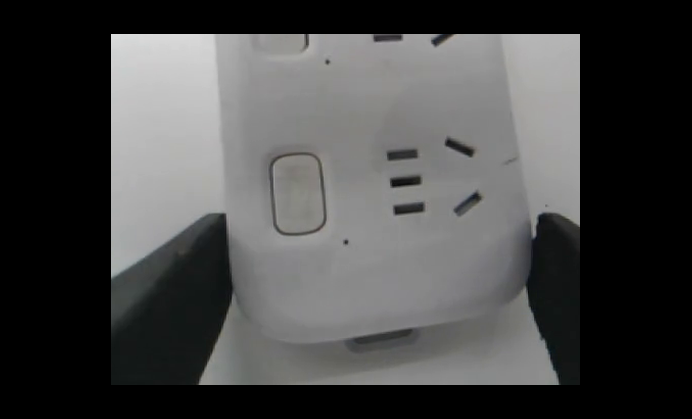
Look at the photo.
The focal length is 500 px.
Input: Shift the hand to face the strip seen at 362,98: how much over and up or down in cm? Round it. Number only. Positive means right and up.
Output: (-1, 4)
